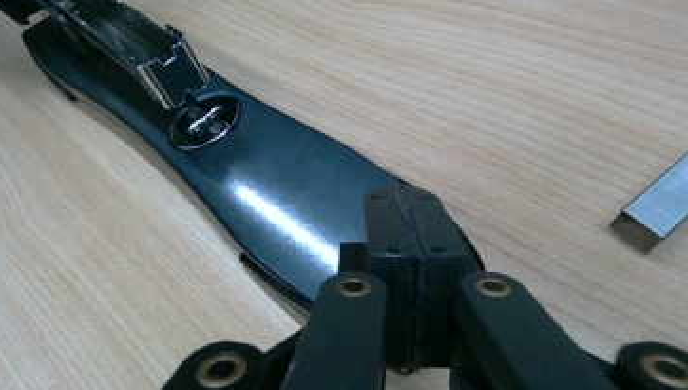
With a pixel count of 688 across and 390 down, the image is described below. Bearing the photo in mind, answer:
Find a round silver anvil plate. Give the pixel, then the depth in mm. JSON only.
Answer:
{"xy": [204, 124], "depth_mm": 150}

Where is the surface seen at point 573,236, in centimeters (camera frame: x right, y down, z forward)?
(6.9, 1.3, 12.1)

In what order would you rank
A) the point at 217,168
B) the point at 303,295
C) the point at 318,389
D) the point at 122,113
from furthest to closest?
the point at 122,113 → the point at 217,168 → the point at 303,295 → the point at 318,389

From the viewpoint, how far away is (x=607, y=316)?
4.23 inches

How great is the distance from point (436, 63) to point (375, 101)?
3.2 cm

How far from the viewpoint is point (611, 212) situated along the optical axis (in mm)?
123

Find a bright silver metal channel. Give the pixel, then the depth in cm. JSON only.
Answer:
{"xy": [683, 193], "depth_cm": 11.3}

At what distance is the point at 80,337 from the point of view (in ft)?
0.43

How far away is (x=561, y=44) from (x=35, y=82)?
0.822 ft

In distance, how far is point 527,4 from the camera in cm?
18.4

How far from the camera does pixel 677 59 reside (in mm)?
152

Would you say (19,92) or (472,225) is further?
(19,92)

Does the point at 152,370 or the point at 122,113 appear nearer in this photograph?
the point at 152,370

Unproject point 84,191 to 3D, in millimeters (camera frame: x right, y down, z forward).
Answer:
(-102, -2, 166)

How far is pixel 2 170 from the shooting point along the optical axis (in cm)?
18.1

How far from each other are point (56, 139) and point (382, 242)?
17.8 cm

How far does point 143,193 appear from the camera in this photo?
16.0 centimetres

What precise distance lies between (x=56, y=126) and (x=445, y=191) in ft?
0.57

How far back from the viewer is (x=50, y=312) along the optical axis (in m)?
0.14
